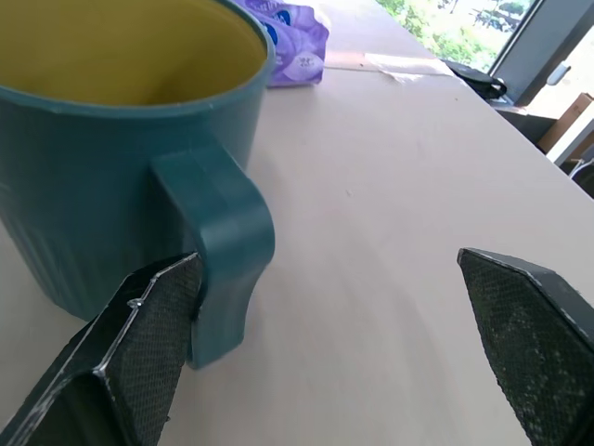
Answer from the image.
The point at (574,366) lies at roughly 6.0 centimetres from the camera.
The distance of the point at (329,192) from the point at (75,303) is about 13.0 centimetres.
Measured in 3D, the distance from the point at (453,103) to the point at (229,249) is 32.1 centimetres.
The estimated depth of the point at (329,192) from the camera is 20.1 centimetres.
